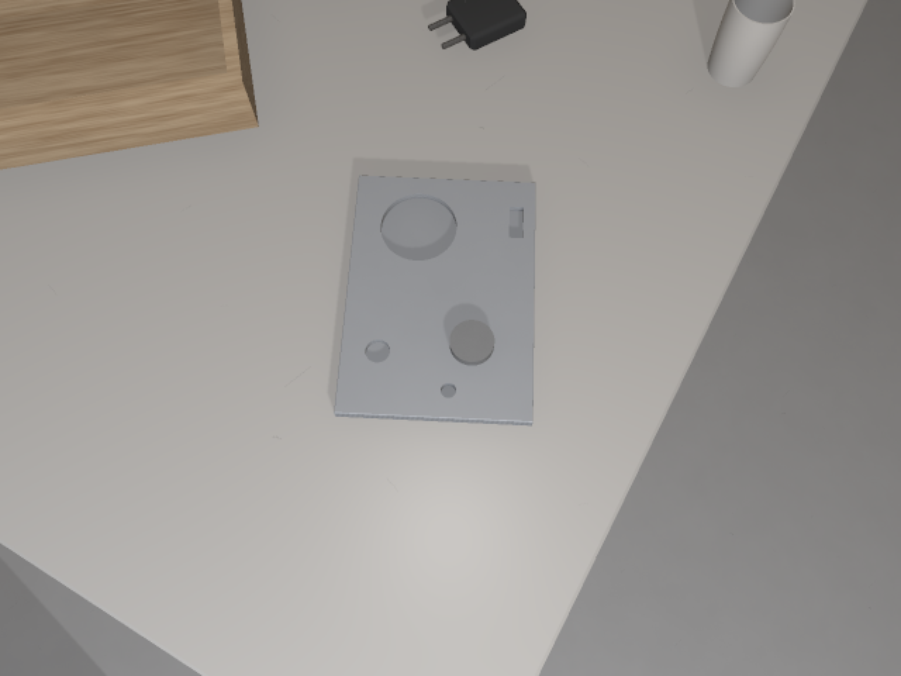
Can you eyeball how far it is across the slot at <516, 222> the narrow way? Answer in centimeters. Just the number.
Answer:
1
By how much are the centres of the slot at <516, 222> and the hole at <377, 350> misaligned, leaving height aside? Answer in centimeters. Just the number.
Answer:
12
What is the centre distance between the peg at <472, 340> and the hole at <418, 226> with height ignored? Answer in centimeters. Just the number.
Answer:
9
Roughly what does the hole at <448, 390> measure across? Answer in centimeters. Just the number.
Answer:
1
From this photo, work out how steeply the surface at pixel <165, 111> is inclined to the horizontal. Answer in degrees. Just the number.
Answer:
90
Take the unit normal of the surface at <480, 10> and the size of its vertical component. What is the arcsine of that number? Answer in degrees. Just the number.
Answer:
90
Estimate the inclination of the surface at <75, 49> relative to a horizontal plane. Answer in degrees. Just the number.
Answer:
0
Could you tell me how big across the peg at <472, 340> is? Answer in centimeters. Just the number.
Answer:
3
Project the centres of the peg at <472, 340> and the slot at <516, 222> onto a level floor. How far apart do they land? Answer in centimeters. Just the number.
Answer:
9
